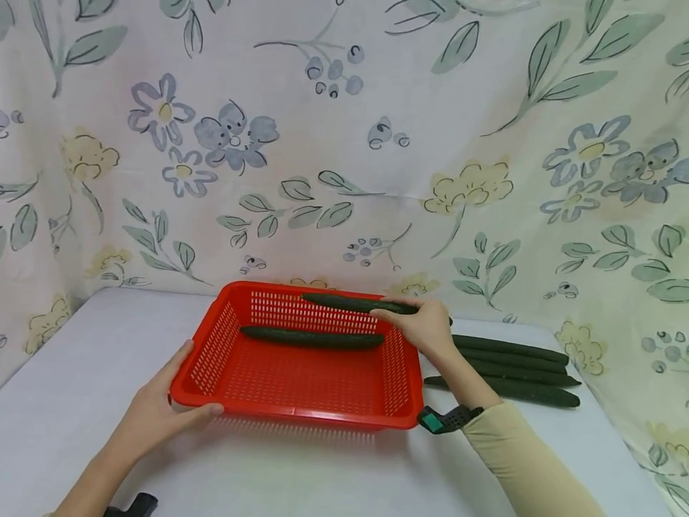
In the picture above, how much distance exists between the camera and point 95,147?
47.6 centimetres

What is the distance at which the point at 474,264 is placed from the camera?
64.7 centimetres

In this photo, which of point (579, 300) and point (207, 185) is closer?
point (207, 185)

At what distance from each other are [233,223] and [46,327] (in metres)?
0.396

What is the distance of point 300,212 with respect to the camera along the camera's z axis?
1.867 feet

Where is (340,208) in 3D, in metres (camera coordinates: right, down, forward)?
(-0.007, -0.094, 0.567)

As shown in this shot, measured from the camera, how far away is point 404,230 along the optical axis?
1.928 feet

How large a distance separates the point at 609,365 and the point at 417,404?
0.388m

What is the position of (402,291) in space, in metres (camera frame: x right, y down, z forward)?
(0.120, 0.075, 0.697)

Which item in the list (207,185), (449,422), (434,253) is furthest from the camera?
(434,253)

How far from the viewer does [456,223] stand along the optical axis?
0.579 meters

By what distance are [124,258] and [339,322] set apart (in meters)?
0.459

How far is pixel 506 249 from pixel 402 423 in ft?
1.264

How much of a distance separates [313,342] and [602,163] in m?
0.570

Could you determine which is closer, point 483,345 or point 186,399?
point 186,399

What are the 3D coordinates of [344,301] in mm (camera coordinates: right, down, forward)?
(0, 76, 534)

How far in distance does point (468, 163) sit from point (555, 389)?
0.466m

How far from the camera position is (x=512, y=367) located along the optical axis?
0.627 metres

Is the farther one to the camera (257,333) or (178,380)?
(257,333)

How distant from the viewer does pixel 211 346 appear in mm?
542

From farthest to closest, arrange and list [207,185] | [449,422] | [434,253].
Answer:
[434,253] → [207,185] → [449,422]

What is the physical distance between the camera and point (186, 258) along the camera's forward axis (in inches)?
25.26

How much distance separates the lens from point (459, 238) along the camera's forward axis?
604 mm
